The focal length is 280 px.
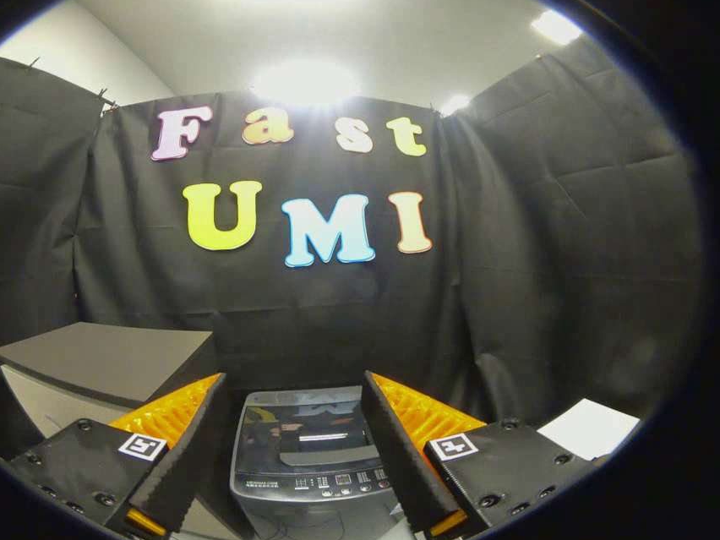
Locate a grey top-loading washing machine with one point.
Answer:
(308, 462)

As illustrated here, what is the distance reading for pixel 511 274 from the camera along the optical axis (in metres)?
0.97

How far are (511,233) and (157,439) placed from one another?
117.0 centimetres

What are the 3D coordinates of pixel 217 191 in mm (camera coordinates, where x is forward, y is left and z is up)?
(955, 553, 367)

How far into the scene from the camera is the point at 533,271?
899mm

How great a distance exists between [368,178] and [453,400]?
1.25 meters

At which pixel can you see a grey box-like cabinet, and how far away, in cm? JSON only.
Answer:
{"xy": [110, 364], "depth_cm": 25.6}

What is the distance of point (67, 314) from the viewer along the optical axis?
54.0cm

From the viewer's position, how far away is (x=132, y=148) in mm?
757

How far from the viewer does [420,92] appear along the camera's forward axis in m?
2.40

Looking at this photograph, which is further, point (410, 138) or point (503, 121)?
point (410, 138)

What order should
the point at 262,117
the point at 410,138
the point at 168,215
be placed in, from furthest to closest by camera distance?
the point at 410,138 → the point at 262,117 → the point at 168,215

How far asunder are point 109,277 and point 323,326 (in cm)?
87.6

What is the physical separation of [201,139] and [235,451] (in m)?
1.27

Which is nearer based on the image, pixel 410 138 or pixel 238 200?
pixel 238 200

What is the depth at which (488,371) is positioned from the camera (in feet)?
3.18

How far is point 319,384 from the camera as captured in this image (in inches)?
41.59

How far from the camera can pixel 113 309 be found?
72.2 cm

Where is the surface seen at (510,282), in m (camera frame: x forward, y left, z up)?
(0.973, -0.600, -0.055)
